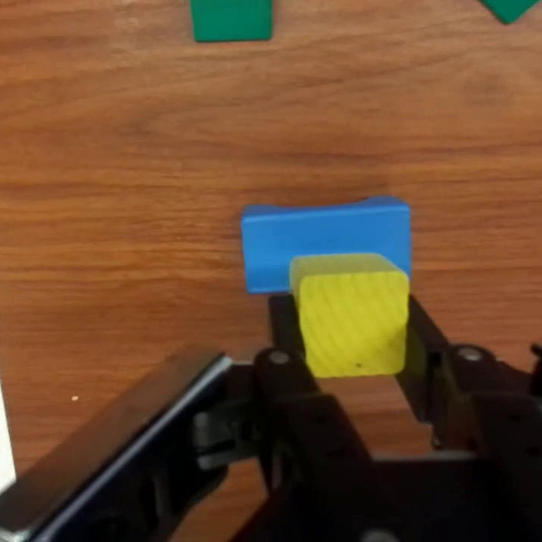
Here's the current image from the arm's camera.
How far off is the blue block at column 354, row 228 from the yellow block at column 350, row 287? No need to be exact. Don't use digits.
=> five centimetres
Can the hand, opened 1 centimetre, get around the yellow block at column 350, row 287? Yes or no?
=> no
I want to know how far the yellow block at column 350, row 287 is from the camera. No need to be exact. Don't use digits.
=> fifteen centimetres
